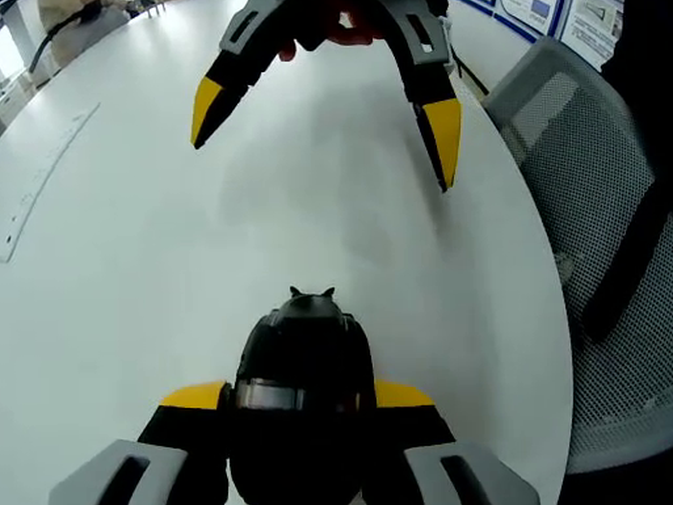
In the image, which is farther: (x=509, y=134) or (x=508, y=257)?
(x=509, y=134)

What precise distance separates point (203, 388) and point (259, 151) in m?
0.211

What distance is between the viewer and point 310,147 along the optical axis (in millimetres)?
240

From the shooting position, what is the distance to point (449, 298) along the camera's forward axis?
0.183 m

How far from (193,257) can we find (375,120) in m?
0.220

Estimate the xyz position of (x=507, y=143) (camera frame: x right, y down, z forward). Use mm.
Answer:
(223, -136, 285)

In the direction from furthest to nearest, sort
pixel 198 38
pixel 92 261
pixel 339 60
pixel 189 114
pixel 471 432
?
pixel 198 38 → pixel 339 60 → pixel 189 114 → pixel 92 261 → pixel 471 432

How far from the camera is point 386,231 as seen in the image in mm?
204

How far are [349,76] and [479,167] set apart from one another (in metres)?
0.200

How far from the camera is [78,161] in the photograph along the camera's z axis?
243mm

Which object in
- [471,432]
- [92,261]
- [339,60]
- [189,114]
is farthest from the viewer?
[339,60]

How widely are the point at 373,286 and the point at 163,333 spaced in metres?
0.151

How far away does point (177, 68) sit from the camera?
34.3cm

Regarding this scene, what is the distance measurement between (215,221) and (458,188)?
0.210 meters

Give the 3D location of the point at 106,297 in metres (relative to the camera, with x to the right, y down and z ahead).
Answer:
(-0.187, 0.038, 0.167)

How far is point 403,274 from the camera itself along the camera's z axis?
0.189 metres

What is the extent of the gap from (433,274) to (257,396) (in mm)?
150

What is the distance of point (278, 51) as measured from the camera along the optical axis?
0.494ft

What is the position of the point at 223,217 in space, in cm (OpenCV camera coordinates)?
(-8.9, -2.8, 20.4)

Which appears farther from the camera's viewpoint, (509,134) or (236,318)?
(509,134)

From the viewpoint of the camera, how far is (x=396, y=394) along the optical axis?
0.307 feet

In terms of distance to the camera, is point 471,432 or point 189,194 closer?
point 471,432

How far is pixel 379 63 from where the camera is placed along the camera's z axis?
1.092 feet
